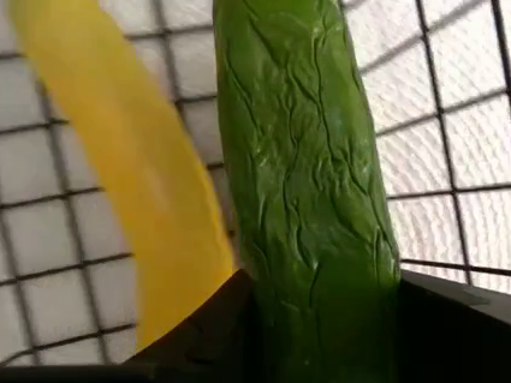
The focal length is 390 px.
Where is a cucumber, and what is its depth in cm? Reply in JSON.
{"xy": [320, 256], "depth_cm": 7.9}
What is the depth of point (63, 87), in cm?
14.2
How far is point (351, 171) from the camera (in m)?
0.08
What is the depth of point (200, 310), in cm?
7.6
